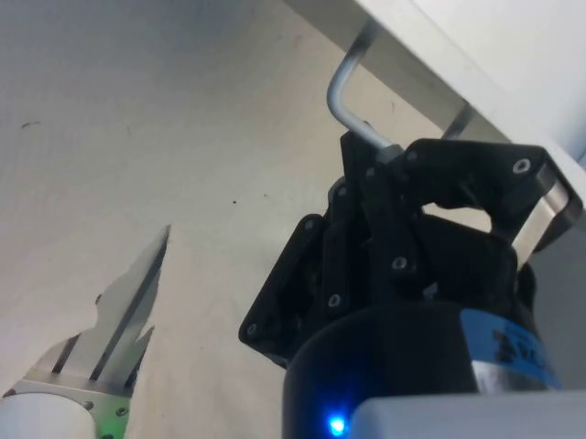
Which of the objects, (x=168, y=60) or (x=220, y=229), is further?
(x=220, y=229)

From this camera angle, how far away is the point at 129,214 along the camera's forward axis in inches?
21.02

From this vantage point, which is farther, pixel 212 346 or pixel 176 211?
pixel 212 346

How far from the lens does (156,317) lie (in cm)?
59.1

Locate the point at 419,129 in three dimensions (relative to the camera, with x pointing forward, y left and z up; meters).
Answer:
(0.612, -0.137, 0.110)

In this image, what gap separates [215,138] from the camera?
20.92 inches

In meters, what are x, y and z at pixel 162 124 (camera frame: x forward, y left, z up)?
(0.508, 0.120, 0.095)

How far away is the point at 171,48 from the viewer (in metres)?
0.482

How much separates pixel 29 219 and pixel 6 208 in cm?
2.1

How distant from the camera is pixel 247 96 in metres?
0.525

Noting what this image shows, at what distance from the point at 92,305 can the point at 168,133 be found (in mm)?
191

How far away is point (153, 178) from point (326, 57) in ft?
0.663

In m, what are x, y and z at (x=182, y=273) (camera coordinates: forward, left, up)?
(0.582, 0.117, -0.046)

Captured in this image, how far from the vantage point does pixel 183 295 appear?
0.595 meters

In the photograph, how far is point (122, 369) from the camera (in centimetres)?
61.0

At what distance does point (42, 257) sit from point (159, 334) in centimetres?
14.8

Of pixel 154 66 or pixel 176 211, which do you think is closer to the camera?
pixel 154 66

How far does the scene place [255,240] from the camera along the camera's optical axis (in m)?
0.598

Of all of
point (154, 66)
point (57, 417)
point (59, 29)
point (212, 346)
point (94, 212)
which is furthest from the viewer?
point (212, 346)

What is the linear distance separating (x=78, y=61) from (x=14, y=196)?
131 mm

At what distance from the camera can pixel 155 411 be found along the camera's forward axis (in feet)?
2.121

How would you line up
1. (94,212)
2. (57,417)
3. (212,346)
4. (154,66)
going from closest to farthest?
(154,66), (94,212), (57,417), (212,346)

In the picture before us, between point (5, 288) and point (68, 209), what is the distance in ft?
0.316
